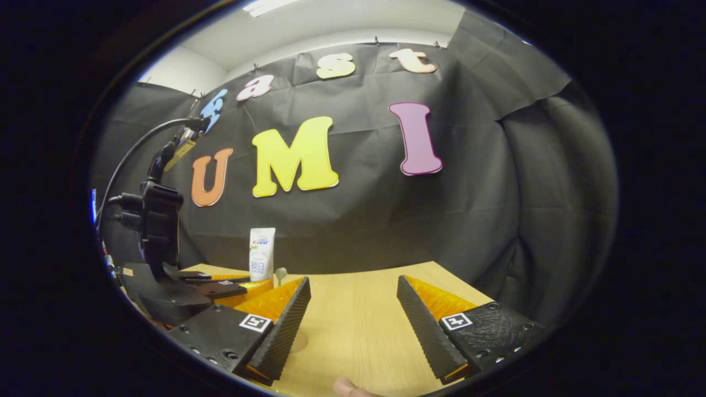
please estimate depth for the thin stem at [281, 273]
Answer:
24.1 cm
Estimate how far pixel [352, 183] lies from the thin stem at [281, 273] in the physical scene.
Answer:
41.2 cm
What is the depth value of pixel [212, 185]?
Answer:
63.6 cm
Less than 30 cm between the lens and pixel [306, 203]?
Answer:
no
